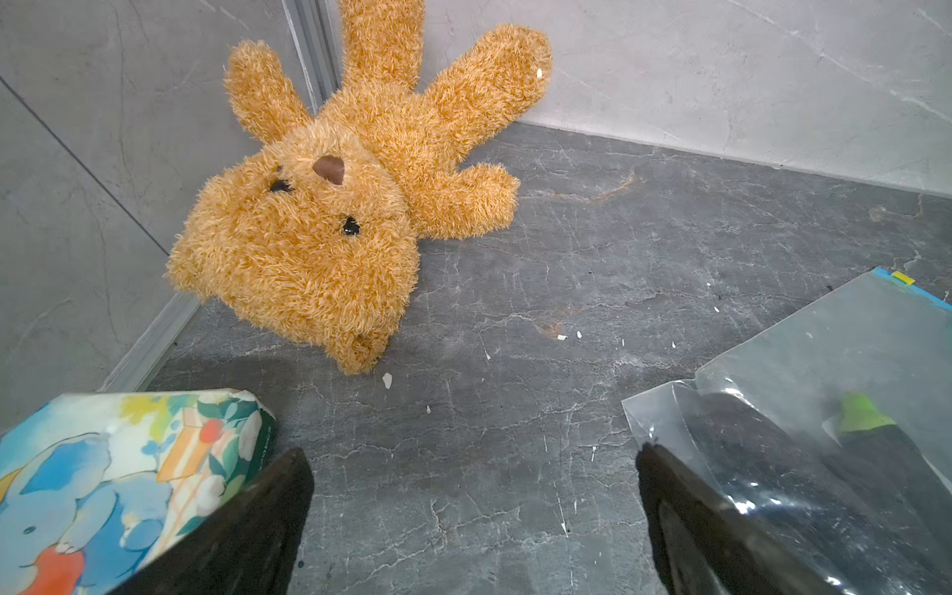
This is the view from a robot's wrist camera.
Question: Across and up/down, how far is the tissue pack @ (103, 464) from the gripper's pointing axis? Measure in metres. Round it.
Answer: The in-plane displacement from the gripper axis to the tissue pack @ (103, 464) amounts to 0.16 metres to the left and 0.04 metres down.

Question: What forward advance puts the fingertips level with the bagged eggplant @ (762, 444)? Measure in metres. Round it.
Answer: Ignoring sideways offset, the bagged eggplant @ (762, 444) is ahead of the fingertips along the approach axis by 0.08 metres.

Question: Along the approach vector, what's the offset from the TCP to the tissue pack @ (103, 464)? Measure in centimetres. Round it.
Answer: In the pointing direction, the distance still to close between the jaws and the tissue pack @ (103, 464) is 3 centimetres.

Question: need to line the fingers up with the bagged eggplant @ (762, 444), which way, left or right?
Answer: With respect to the fingers, the bagged eggplant @ (762, 444) is located on the right.

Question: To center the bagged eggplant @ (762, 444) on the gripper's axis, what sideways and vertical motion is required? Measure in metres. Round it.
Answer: The alignment correction needed for the bagged eggplant @ (762, 444) in the gripper frame is 0.18 metres to the right and 0.09 metres down.

